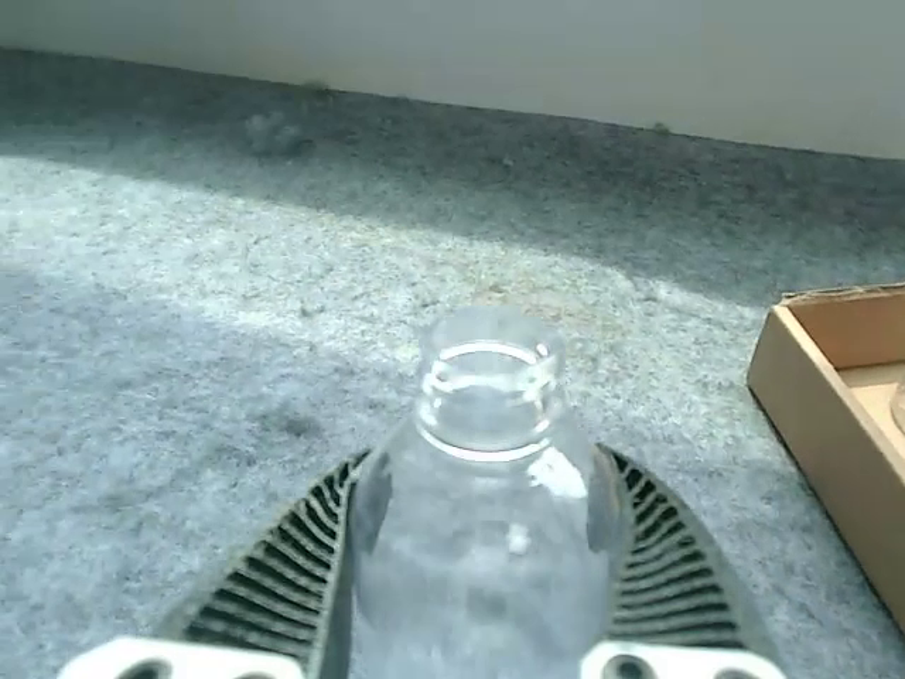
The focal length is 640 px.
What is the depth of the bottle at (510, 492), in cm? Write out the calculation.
Real span ≈ 4.4 cm
Endpoints: (354, 492), (622, 492)
Span in the image = 622 − 354 = 268 px
Depth = focal length × real span ÷ span in the image = 640 × 4.4 ÷ 268 = 10.5 cm
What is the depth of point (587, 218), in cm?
35.4
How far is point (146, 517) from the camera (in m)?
0.222
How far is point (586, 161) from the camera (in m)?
0.396
